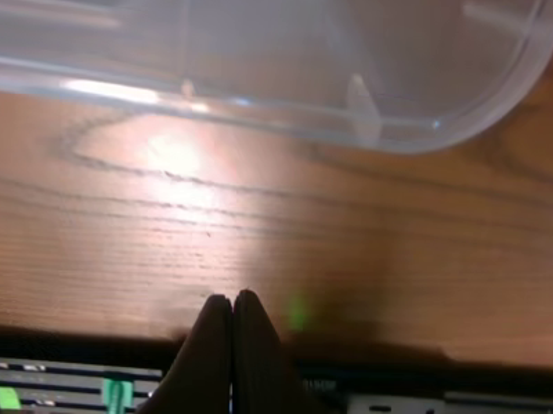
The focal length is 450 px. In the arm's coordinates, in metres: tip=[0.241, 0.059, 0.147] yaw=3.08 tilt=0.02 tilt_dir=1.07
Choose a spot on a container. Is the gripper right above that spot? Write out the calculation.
Container: pixel (342, 29)
Going straight down, the gripper lands at: (236, 99)
Offset right in the image ≈ 0.052 m
Offset up in the image ≈ 0.037 m
Image right, in the arm's axes = (cos(yaw), sin(yaw)) = (cos(3.08), sin(3.08)) = (-0.998, 0.062)
Image up, in the arm's axes = (-sin(yaw), cos(yaw)) = (-0.062, -0.998)
Move = offset right × image right + offset up × image up = 0.052 × (-0.998, 0.062) + 0.037 × (-0.062, -0.998) = (-0.054, -0.034) m
Goal = tip + move = (0.241, 0.059) + (-0.054, -0.034) = (0.187, 0.025) m
Distance to move = √((-0.054)² + (-0.034)²) = 0.064 m
Lined up (within 0.02 m)? 0.064 ≥ 0.02, so no
